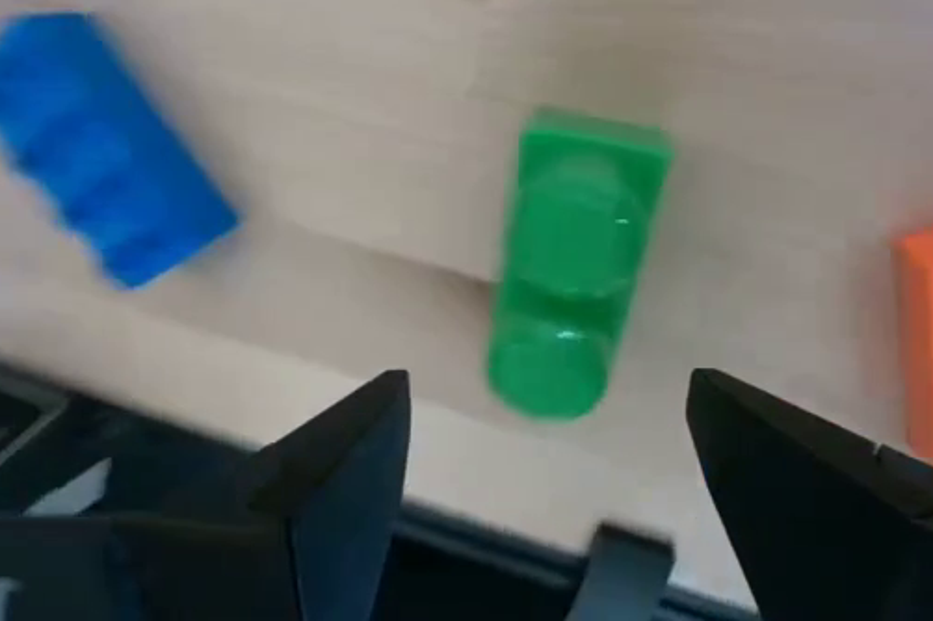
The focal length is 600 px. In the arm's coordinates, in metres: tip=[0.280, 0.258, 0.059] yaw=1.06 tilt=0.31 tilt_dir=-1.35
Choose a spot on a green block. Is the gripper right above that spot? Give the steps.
Green block: pixel (593, 162)
Where the gripper would land: (567, 315)
Error right in the picture ≈ 0.002 m
Error up in the picture ≈ 0.029 m
Picture right, in the arm's axes = (cos(yaw), sin(yaw)) = (cos(1.06), sin(1.06)) = (0.489, 0.872)
Picture up, in the arm's axes = (-sin(yaw), cos(yaw)) = (-0.872, 0.489)
Move = error right × picture right + error up × picture up = 0.002 × (0.489, 0.872) + 0.029 × (-0.872, 0.489) = (-0.024, 0.016) m
Goal = tip + move = (0.280, 0.258) + (-0.024, 0.016) = (0.256, 0.274) m
Length of the move = √((-0.024)² + 0.016²) = 0.029 m
Lined up (within 0.02 m)? 0.029 ≥ 0.02, so no
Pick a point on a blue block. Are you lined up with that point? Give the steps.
Blue block: pixel (49, 90)
Where the gripper would land: (567, 315)
Error right in the picture ≈ -0.135 m
Error up in the picture ≈ 0.036 m
Picture right, in the arm's axes = (cos(yaw), sin(yaw)) = (cos(1.06), sin(1.06)) = (0.489, 0.872)
Picture up, in the arm's axes = (-sin(yaw), cos(yaw)) = (-0.872, 0.489)
Move = error right × picture right + error up × picture up = -0.135 × (0.489, 0.872) + 0.036 × (-0.872, 0.489) = (-0.097, -0.100) m
Goal = tip + move = (0.280, 0.258) + (-0.097, -0.100) = (0.183, 0.158) m
Length of the move = √((-0.097)² + (-0.100)²) = 0.139 m
Lined up (within 0.02 m)? 0.139 ≥ 0.02, so no
